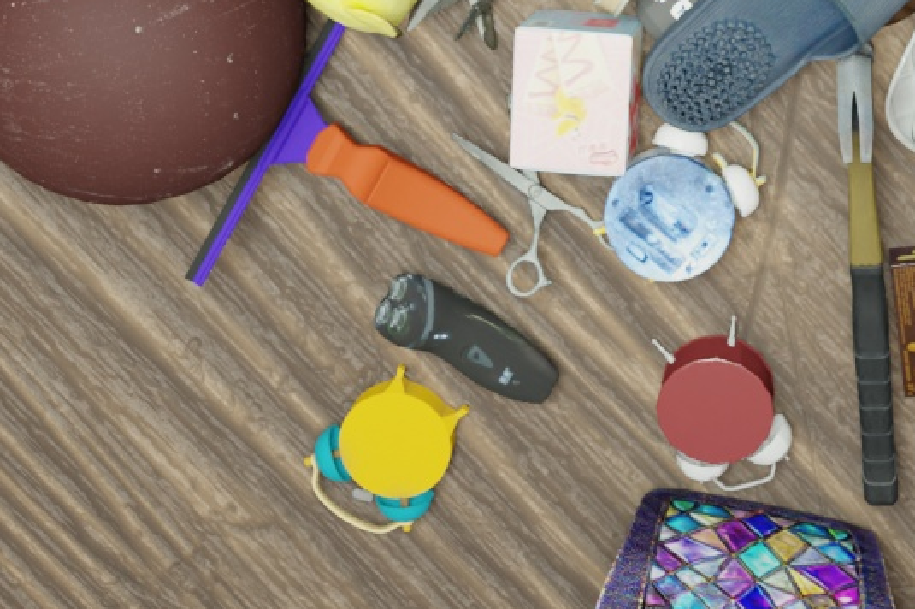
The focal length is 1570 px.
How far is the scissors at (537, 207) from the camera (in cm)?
111.1
